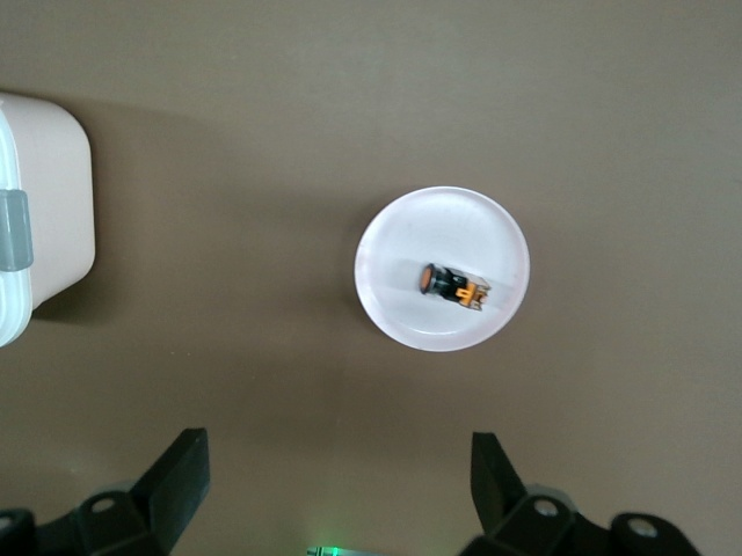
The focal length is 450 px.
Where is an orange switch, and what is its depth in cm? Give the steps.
Pixel: (453, 285)
Edges: (421, 275), (486, 298)
Size in the image = sqrt((486 - 421)^2 + (298 - 275)^2) = 69 px
Physical size ≈ 7.2 cm
Depth = focal length * physical size / size in the image = 450 * 7.2 / 69 = 47.0 cm
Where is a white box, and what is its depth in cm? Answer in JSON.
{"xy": [41, 207], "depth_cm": 38.4}
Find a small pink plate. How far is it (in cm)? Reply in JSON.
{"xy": [464, 221], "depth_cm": 47.8}
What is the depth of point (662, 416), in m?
0.539
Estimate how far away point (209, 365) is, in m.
0.553
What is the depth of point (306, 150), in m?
0.467
